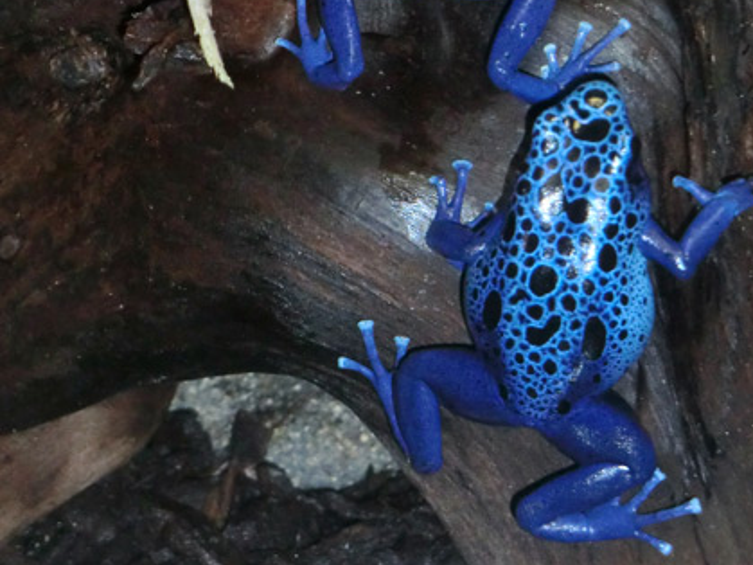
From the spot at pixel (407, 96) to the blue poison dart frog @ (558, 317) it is 34 mm.
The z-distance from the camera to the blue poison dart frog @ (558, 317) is 253 mm.
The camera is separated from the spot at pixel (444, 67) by 248 mm.
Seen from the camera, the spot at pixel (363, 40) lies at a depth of 252 mm.
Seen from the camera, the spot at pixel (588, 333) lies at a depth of 249 mm.
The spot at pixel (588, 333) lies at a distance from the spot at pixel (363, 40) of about 46 mm.
